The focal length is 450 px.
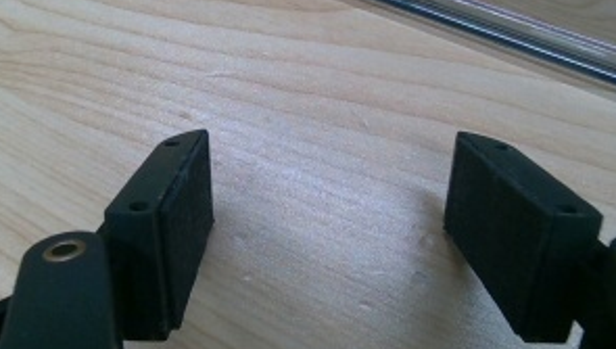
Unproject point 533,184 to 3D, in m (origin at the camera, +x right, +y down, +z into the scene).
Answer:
(0.036, 0.002, 0.073)

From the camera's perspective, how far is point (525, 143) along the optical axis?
11.9cm

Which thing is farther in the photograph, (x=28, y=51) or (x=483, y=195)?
(x=28, y=51)

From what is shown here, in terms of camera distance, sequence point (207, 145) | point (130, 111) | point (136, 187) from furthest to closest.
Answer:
point (130, 111) → point (207, 145) → point (136, 187)

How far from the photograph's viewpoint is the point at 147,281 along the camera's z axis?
0.216ft

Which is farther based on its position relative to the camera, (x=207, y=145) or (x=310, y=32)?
(x=310, y=32)

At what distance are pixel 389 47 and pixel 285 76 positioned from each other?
33 millimetres

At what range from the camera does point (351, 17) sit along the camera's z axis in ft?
0.447

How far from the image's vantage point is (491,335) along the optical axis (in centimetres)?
9.8

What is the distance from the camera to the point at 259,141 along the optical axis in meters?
0.116

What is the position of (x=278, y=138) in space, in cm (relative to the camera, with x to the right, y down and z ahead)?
(-0.8, -0.9, 11.7)

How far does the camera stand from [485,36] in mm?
135

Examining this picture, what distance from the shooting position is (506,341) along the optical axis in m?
0.097

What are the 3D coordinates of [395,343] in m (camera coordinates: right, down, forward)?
(0.018, 0.035, 0.096)

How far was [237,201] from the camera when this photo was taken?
10.9 centimetres

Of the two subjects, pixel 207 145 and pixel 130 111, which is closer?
pixel 207 145

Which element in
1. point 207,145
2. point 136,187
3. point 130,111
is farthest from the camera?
point 130,111

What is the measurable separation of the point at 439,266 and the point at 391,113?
0.137ft

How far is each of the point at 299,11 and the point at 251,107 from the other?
0.038 m

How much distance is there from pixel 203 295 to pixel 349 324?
0.105 ft

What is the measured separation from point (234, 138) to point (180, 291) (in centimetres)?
5.2

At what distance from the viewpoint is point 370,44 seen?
0.432ft
